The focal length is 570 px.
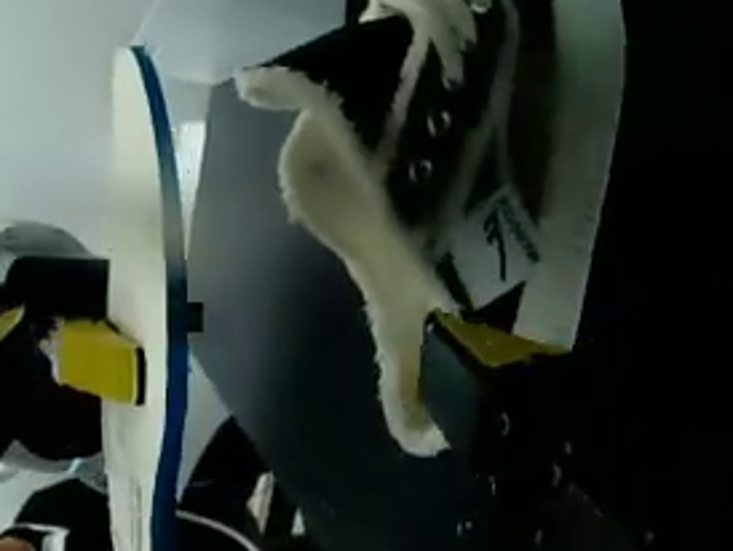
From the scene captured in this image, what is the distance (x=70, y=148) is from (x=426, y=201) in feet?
4.863

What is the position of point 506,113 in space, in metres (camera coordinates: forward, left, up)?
(0.191, -0.051, 0.054)

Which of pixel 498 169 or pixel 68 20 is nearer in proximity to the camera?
pixel 498 169

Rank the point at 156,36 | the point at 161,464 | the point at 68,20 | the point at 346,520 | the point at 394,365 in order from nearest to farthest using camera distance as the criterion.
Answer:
the point at 161,464 < the point at 394,365 < the point at 346,520 < the point at 156,36 < the point at 68,20

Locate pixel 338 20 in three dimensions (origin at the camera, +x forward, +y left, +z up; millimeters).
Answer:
(403, 17, 195)

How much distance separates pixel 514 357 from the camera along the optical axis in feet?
0.316

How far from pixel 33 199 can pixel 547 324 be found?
1501 millimetres

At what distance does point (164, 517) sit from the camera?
163 mm

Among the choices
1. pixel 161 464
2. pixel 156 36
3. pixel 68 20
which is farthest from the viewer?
pixel 68 20

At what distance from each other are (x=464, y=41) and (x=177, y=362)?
14.0cm

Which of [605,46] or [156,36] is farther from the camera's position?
[156,36]

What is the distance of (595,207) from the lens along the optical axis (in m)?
0.218

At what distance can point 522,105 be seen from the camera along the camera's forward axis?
19.3cm

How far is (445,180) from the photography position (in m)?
0.182

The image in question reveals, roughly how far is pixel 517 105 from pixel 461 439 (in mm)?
131

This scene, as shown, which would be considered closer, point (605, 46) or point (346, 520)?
point (605, 46)

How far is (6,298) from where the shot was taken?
236mm

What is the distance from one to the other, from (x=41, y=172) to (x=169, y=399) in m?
1.476

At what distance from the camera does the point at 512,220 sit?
0.648ft

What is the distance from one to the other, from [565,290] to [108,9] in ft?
5.109

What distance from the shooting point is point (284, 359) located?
47.3 cm

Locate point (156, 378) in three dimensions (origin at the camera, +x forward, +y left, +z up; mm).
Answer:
(160, 60, -33)

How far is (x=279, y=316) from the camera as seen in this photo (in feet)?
1.605
